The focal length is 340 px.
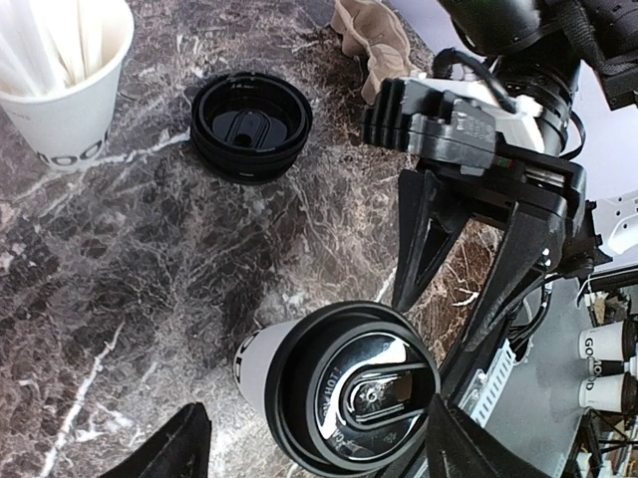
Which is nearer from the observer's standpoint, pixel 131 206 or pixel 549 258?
pixel 549 258

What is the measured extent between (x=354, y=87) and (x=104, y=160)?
27.5cm

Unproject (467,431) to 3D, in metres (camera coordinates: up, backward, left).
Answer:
(-0.046, -0.067, -0.038)

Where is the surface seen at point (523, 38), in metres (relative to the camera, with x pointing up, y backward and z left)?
(0.106, -0.133, -0.111)

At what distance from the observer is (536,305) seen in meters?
0.444

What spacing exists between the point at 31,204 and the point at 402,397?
0.869ft

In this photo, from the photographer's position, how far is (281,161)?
9.23 inches

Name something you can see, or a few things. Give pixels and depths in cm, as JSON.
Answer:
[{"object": "loose black lid", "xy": [249, 126], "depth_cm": 24.6}]

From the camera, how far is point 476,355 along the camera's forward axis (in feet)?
1.197

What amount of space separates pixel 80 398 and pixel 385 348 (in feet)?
0.654

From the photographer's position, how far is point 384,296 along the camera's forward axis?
314mm

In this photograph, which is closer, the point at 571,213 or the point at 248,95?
the point at 571,213

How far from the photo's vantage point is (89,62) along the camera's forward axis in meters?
0.147

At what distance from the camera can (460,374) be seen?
0.345 metres

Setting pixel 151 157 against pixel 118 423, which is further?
pixel 151 157

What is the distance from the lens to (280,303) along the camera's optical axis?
26.4 centimetres

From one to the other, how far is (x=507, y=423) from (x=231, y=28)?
595mm

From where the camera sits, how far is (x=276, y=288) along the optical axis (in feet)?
0.869
